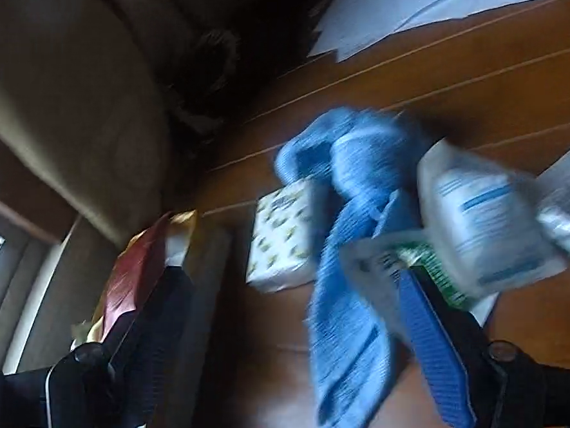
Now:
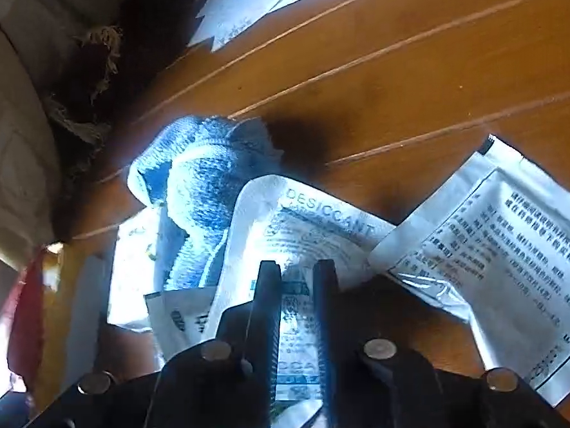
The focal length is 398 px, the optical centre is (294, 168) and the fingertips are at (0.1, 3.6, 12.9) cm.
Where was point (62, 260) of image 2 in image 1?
[192, 226]
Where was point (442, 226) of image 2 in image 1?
[558, 189]
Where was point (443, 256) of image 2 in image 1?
[562, 206]
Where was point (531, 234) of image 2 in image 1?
out of view
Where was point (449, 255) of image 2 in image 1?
[565, 206]
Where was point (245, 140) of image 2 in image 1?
[407, 125]
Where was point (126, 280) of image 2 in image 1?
[273, 242]
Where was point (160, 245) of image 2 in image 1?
[314, 210]
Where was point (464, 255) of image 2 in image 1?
out of view
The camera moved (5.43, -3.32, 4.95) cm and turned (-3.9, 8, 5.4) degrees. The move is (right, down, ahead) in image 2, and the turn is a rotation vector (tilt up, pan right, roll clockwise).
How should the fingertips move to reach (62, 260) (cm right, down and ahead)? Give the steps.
Match in image 1: (192, 226)
Lens distortion: too large to triangulate
Depth by eye ~ 26.4 cm
Right of the camera ~ -18.0 cm
Down from the camera ~ 7.1 cm
From the fingertips = (right, down, depth) - fingertips = (-18.0, 7.1, 26.4) - (0.1, 3.6, 12.9) = (-18.1, 3.5, 13.5) cm
Would the fingertips close on that exact spot? no
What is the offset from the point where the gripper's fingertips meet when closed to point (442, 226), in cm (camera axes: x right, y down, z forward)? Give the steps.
Match in image 1: (558, 189)
Lens distortion: large, but it mostly cancels out here
With the camera's turn undone = (558, 189) rotated by (3.9, -8, -5.4) degrees = (484, 141)
Shift in y = 141 - 226 = -85 px
Pixels from centre = 141 - 168 = -27 px
Depth = (focal length * move down - pixels from centre * move ahead) / shift = (398 * (-3.32) - (-27) * 4.95) / (-85) = (-1321.36 - (-133.65)) / (-85) = -1187.71 / (-85) = 14.0 cm
Right of the camera ~ 5.5 cm
Down from the camera ~ 2.2 cm
From the fingertips = (right, down, depth) - fingertips = (5.5, 2.2, 14.0) - (0.1, 3.6, 12.9) = (5.4, -1.4, 1.1) cm
Would the fingertips close on that exact spot? no
